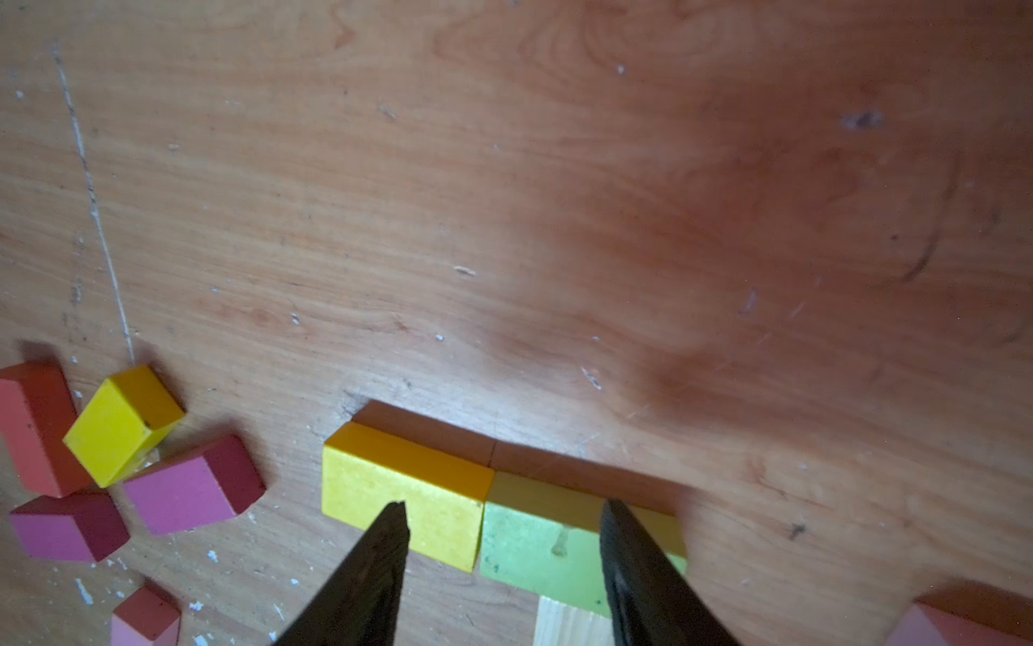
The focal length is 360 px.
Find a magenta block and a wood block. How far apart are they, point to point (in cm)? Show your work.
Magenta block: at (195, 490), depth ≈ 15.5 cm
Wood block: at (378, 467), depth ≈ 12.4 cm
Gap in the image plane ≈ 9.2 cm
Depth gap = 15.5 − 12.4 = 3.1 cm
Straight-line distance = √(gap in the image plane² + depth gap²) = √(9.2² + 3.1²) = 9.7 cm
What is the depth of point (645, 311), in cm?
10.4
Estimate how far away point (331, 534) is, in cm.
16.2
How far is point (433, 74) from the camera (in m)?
0.104
